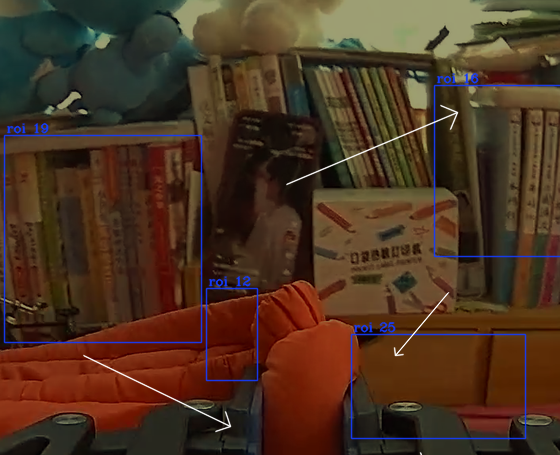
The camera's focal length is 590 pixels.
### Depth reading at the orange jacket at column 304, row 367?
0.117 m.

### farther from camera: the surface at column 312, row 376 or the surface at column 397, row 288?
The surface at column 397, row 288.

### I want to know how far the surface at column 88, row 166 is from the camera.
0.519 m.

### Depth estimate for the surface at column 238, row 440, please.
0.095 m.

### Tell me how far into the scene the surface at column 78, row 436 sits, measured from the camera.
0.083 m.

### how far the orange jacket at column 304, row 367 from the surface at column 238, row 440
0.026 m.

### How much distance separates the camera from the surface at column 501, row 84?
0.446 m.

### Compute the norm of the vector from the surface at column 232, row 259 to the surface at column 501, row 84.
0.263 m.

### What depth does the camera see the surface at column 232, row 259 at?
0.490 m.

